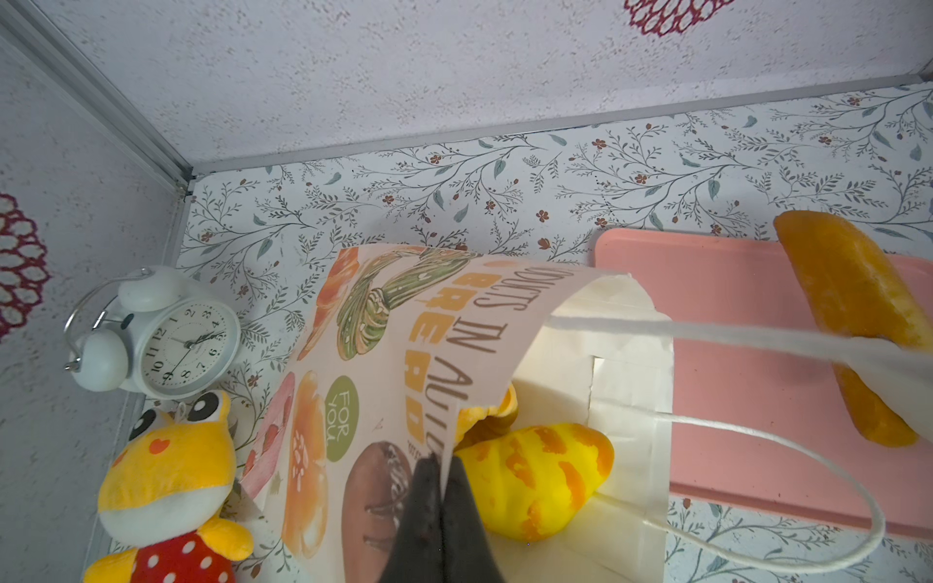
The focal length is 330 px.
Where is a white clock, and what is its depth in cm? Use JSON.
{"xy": [160, 345], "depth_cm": 31.3}
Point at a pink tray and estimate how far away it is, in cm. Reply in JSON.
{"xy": [707, 278], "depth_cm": 38.4}
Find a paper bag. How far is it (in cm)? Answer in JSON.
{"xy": [419, 338], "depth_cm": 11.1}
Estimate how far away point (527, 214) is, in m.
0.440
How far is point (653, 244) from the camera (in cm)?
40.6
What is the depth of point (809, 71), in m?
0.498
